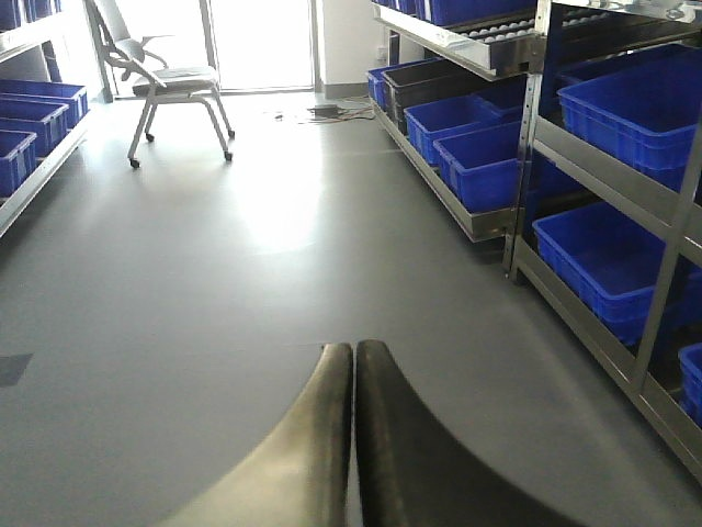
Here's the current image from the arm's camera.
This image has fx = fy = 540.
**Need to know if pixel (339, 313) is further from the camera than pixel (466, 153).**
No

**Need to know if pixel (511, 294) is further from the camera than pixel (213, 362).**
Yes

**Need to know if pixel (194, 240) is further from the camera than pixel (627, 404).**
Yes

